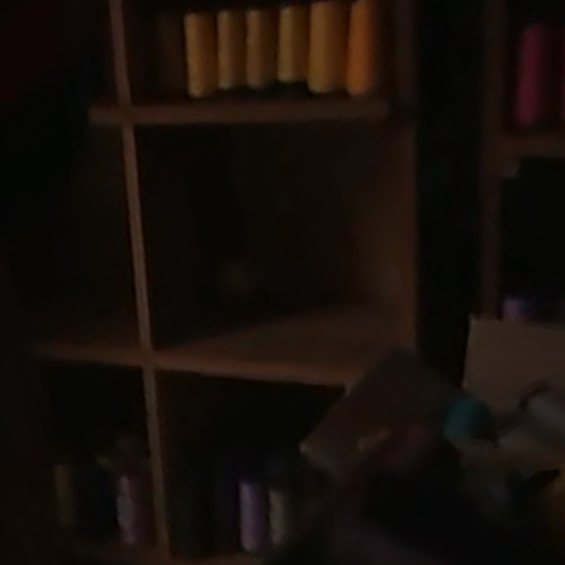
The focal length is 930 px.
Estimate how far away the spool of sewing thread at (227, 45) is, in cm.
113.0
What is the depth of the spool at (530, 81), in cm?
94.7
